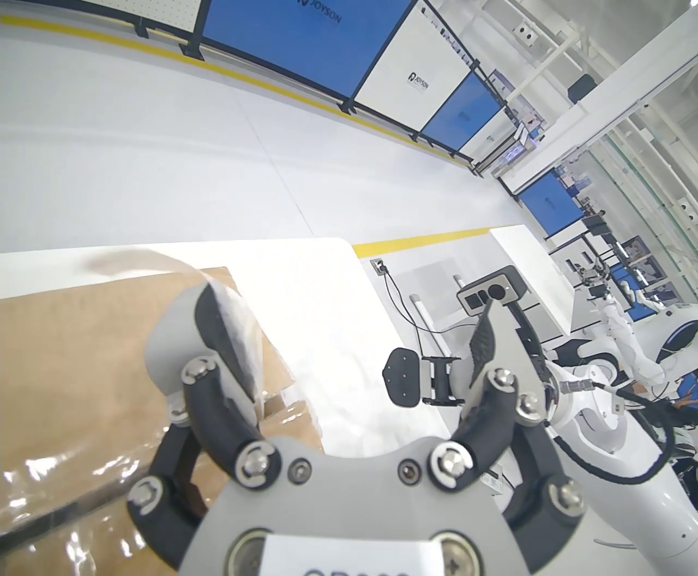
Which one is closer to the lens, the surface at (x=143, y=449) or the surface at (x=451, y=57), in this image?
surface at (x=143, y=449)
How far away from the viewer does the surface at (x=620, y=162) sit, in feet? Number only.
15.2
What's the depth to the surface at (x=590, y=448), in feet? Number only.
0.8
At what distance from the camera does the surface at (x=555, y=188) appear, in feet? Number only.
16.1
